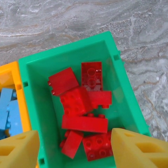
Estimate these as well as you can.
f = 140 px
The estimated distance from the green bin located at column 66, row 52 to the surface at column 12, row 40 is 16 cm.
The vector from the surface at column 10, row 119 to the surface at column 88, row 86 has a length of 12 cm.
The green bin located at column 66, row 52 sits 17 cm from the camera.
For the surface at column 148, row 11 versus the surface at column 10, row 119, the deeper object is the surface at column 148, row 11.
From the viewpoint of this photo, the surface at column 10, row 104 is 18 cm away.
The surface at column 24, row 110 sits 16 cm from the camera.
